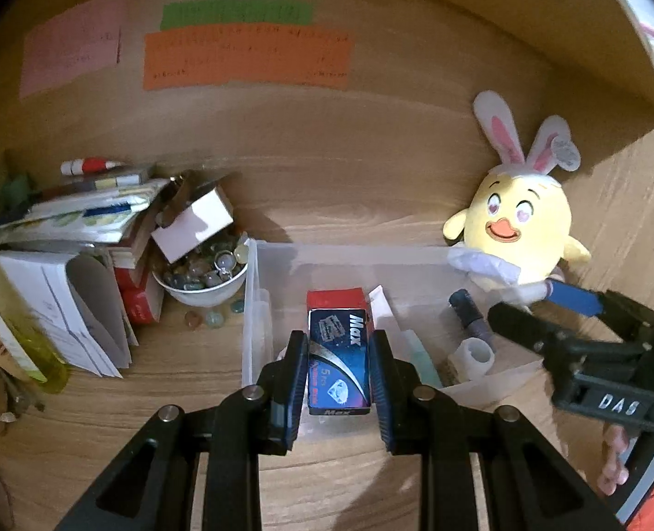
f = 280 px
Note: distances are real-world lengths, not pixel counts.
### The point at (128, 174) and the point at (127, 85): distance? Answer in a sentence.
They're about 0.096 m apart.

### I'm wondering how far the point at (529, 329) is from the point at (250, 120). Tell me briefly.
Roughly 0.289 m.

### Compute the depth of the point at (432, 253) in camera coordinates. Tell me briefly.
Roughly 0.291 m.

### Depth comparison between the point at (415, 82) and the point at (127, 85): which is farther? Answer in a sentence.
The point at (415, 82) is further away.

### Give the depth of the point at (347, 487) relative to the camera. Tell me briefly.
0.162 m from the camera.

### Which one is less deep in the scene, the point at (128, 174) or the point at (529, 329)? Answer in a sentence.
The point at (529, 329) is the nearer one.

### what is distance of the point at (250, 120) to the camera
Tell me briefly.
Around 0.252 m.

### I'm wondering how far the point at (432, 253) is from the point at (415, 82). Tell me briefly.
Approximately 0.198 m.

